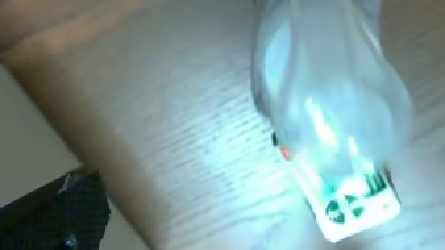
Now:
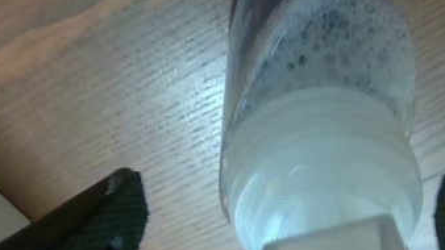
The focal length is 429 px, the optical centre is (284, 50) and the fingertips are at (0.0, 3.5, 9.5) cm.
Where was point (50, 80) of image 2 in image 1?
[112, 44]
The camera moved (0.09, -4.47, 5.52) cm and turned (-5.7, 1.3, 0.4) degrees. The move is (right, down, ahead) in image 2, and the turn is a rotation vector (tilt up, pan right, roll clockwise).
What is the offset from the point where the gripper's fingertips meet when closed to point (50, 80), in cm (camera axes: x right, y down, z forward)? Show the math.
In image 1: (112, 44)
Lens distortion: small
Without the rotation = (112, 44) rotated by (5.7, -1.3, -0.4) degrees = (99, 2)
Shift in y = 2 - 80 = -78 px
Pixels from centre = 2 - 50 = -48 px
Depth = (focal length · move down - pixels from centre · move ahead) / shift = (429 · (-4.47) - (-48) · 5.52) / (-78) = (-1917.63 - (-264.96)) / (-78) = -1652.67 / (-78) = 21.2 cm
Right of the camera = (x - centre x) · depth / focal length = (50 - 284) · 21.2 / 429 = -11.6 cm
Down from the camera = (y - centre y) · depth / focal length = (80 - 50) · 21.2 / 429 = 1.5 cm
Offset = (right, down, depth) - fingertips = (-11.6, 1.5, 21.2) - (0.0, 3.5, 9.5) = (-11.6, -2.0, 11.7) cm
Would closing now pinch that exact spot? no
